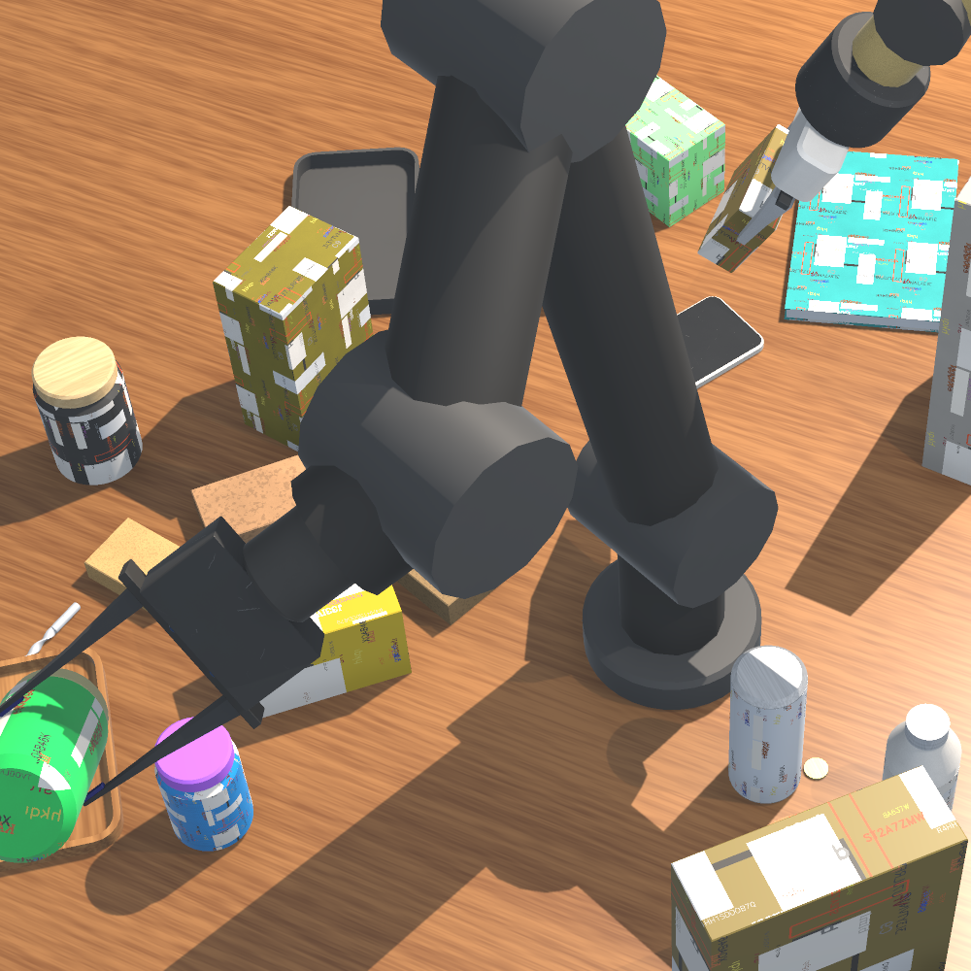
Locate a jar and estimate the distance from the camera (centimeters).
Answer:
(48, 762), 127.3 centimeters

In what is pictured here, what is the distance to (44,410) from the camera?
74.12 inches

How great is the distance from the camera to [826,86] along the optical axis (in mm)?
1519

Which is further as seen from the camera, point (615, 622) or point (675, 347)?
point (615, 622)

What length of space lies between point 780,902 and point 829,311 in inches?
28.03

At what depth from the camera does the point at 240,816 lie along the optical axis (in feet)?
5.59

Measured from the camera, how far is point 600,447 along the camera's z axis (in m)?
1.56

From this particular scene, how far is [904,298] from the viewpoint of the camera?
6.567 feet

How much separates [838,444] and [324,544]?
0.77 metres

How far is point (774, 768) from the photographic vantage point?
167.6cm

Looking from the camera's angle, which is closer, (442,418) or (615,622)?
(442,418)

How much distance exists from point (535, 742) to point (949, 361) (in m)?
0.43

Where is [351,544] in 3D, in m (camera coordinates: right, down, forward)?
(-0.071, 0.031, 1.249)

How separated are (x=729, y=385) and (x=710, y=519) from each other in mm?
379

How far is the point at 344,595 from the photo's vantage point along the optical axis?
5.770 feet

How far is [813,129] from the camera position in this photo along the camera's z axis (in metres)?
1.55

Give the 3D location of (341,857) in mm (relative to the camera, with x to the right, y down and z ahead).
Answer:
(-105, 272, 1713)
